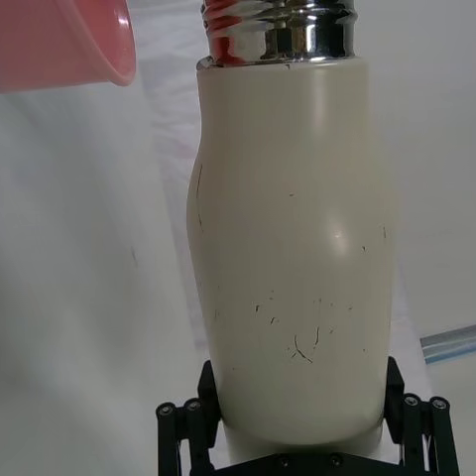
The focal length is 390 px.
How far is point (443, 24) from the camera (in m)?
0.699
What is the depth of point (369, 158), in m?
0.117
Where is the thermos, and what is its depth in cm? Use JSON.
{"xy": [297, 249], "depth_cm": 11.4}
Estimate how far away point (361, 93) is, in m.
0.111
